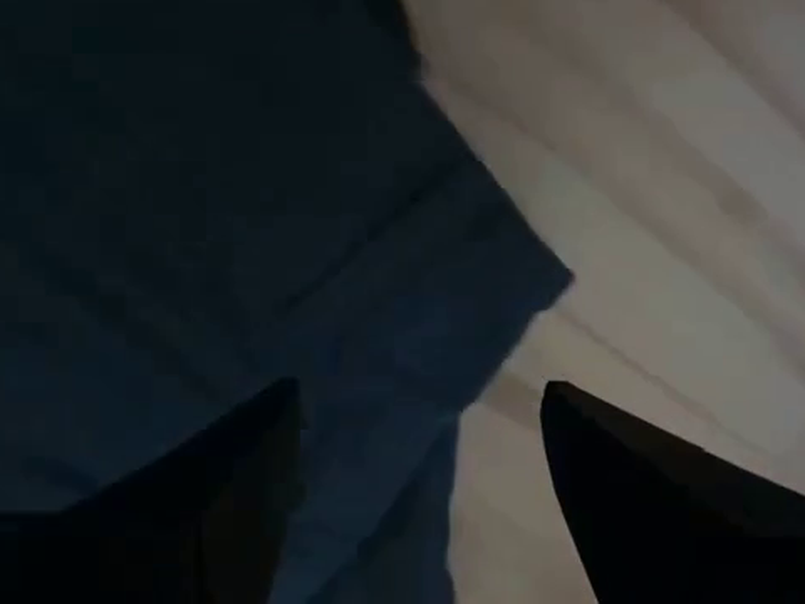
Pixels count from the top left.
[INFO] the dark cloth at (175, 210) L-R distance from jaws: Left: 6.8 cm
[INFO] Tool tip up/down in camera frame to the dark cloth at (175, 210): Up
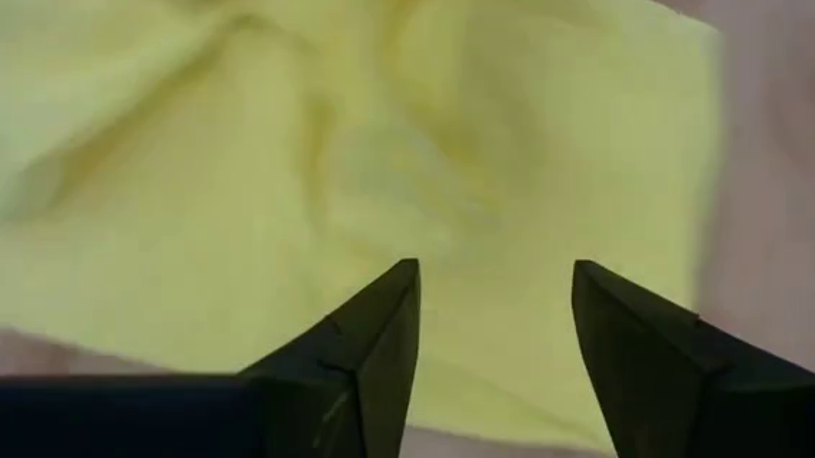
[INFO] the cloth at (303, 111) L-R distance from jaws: Left: 8.5 cm
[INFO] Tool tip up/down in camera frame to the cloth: Up
